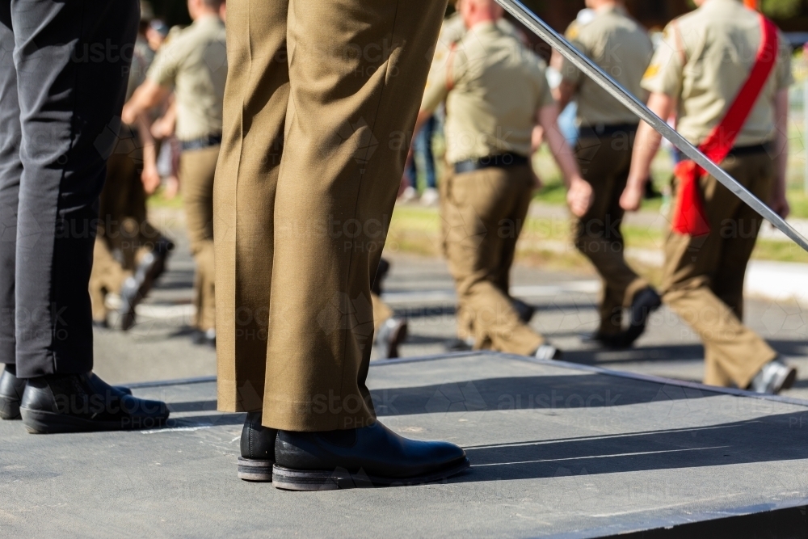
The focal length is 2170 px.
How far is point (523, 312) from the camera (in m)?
11.989
